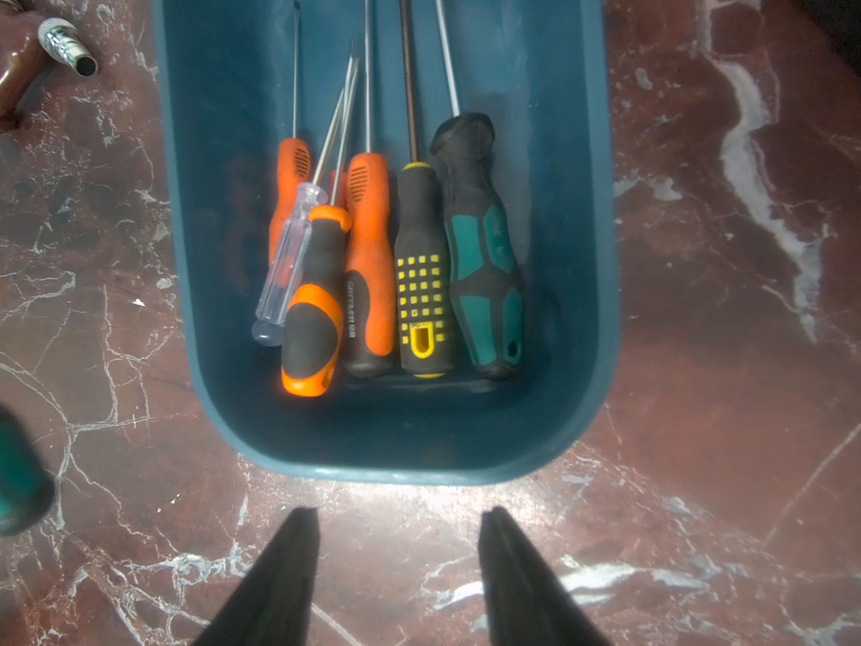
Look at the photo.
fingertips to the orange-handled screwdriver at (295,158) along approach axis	0.143 metres
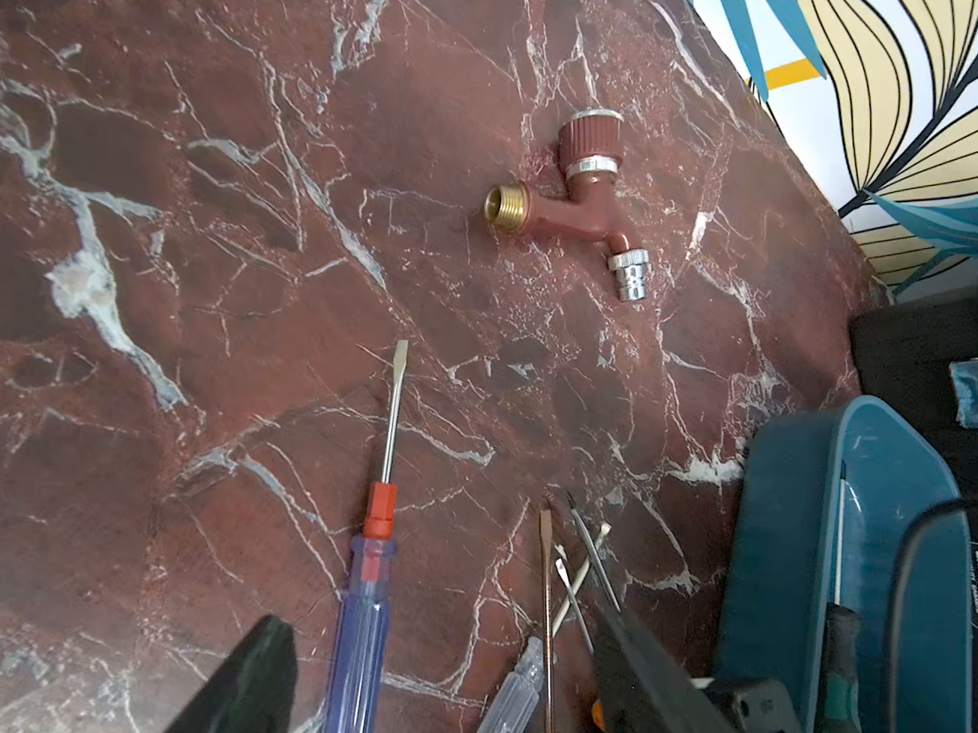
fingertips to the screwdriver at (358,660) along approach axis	0.069 metres
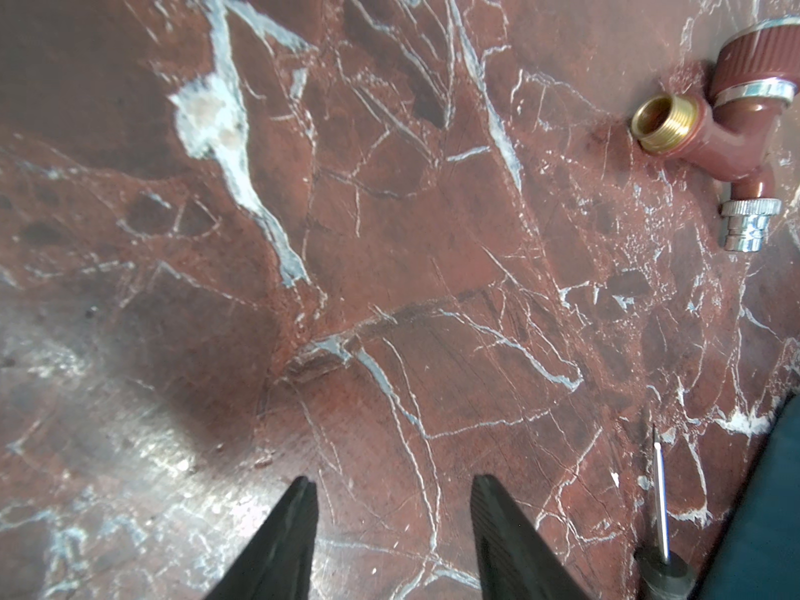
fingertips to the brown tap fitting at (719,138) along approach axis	0.119 metres
